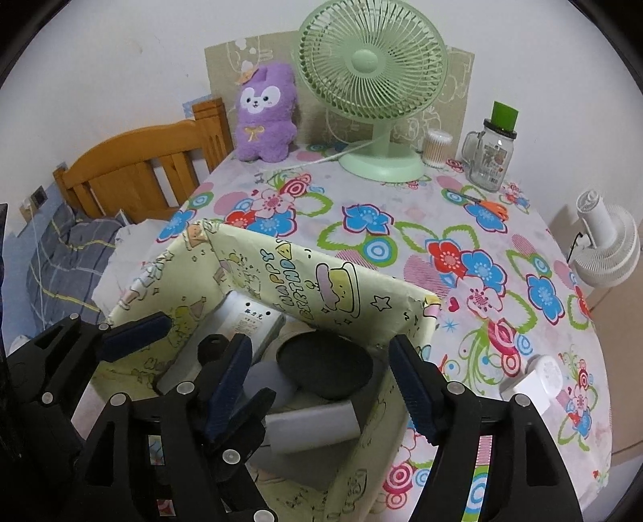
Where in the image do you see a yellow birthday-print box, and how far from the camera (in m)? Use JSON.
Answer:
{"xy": [354, 297], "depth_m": 0.162}

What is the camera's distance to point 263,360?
0.630 feet

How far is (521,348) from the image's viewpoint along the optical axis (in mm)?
198

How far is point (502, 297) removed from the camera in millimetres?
242

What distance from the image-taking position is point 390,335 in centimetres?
17.6

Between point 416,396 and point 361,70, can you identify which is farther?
point 361,70

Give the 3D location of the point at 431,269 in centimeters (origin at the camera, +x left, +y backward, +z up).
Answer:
(-13.2, -27.2, 0.6)

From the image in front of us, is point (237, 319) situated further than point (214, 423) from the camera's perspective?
Yes

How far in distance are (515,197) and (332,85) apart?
437mm

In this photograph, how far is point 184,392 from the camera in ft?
0.219

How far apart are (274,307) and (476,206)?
378 mm

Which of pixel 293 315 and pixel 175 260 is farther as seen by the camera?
pixel 293 315

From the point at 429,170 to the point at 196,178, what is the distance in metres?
0.619

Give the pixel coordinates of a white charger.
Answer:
[538,378]

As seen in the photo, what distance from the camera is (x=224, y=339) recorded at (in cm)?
18.8

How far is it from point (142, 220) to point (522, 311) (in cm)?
106.7

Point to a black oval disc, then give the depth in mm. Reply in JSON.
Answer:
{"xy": [324, 368], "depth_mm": 167}

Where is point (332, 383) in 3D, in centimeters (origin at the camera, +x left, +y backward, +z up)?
(-0.9, -15.9, -7.4)

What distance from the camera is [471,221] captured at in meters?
0.333

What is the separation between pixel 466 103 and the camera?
1.252 feet
